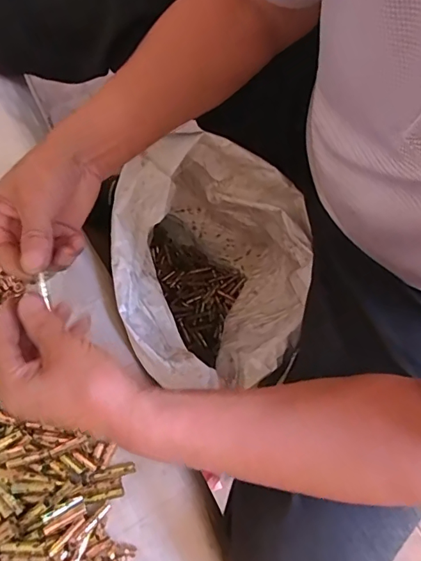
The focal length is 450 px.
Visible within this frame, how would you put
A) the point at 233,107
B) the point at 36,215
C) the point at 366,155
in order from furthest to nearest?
the point at 233,107 → the point at 36,215 → the point at 366,155

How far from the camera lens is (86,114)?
0.400 meters

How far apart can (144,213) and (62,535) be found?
33.0cm

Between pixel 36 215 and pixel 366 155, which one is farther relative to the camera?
pixel 36 215

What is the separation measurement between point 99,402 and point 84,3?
38.6 cm

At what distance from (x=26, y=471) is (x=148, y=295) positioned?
0.671 feet

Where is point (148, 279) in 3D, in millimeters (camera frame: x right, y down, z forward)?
(-69, -1, 493)

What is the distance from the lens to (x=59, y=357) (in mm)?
322

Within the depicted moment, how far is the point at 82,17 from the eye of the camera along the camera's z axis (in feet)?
1.451

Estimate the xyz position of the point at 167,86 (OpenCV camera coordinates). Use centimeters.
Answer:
(-4.0, -18.1, 40.7)

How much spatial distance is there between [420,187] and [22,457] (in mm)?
420

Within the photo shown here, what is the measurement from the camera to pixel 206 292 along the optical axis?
817mm

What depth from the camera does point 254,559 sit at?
0.358 metres

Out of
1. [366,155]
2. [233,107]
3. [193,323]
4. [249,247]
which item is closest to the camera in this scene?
[366,155]

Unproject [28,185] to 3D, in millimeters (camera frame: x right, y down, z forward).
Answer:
(-157, -82, 380)

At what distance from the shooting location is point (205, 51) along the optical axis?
401 mm

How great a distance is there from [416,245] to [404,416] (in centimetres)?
12.5

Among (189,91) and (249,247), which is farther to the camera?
(249,247)

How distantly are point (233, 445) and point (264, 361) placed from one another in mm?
177

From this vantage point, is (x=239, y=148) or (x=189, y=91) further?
(x=239, y=148)

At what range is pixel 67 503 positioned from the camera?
43.4 cm

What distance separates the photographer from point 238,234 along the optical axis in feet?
2.371

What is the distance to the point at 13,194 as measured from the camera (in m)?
0.379
